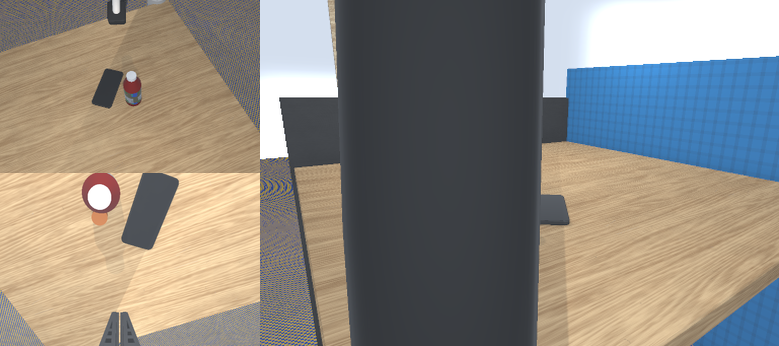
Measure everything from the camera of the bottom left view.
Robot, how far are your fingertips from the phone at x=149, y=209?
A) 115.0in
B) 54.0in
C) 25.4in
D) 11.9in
D
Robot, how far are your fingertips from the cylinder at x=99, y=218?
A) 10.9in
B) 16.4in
A
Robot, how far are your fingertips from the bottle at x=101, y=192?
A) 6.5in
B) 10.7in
A
